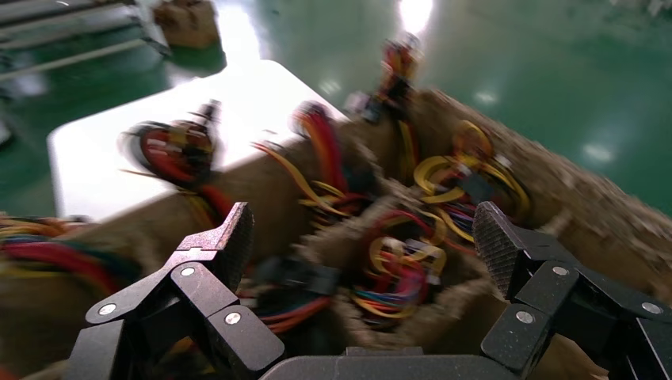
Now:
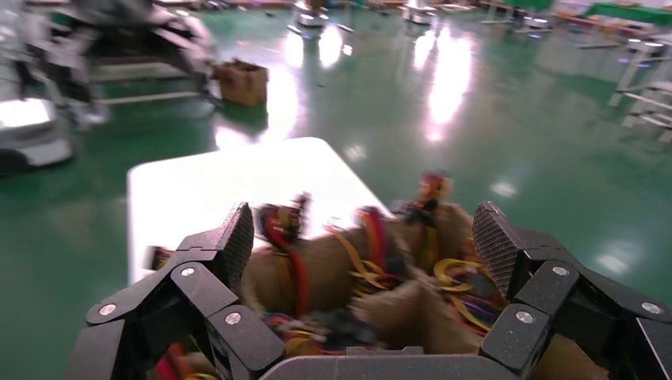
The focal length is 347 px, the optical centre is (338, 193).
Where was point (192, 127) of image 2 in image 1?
[142, 81]
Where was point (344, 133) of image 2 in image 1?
[310, 63]
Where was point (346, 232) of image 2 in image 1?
[283, 148]
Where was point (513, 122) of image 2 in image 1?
[492, 20]
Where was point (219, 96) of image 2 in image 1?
[164, 42]
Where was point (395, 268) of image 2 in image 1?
[360, 185]
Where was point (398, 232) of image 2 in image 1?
[358, 137]
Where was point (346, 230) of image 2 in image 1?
[282, 146]
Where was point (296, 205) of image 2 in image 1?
[200, 120]
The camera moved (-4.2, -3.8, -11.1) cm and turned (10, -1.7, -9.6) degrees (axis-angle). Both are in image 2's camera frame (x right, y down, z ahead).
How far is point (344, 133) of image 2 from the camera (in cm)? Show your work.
Same point in image 1: (310, 63)
Lens distortion: small
With the camera's turn undone = (310, 63) rotated by (-10, 1.7, 9.6) degrees = (337, 126)
Parallax in x = 337 - 344 = -7 px, too small to triangulate
Depth by eye ~ 234.8 cm
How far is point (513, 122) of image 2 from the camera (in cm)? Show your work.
Same point in image 1: (492, 20)
Lens distortion: small
With the camera's turn undone = (492, 20) rotated by (-10, 1.7, 9.6) degrees = (515, 115)
Parallax in y = 115 - 122 = -7 px, too small to triangulate
Depth by eye ~ 275.9 cm
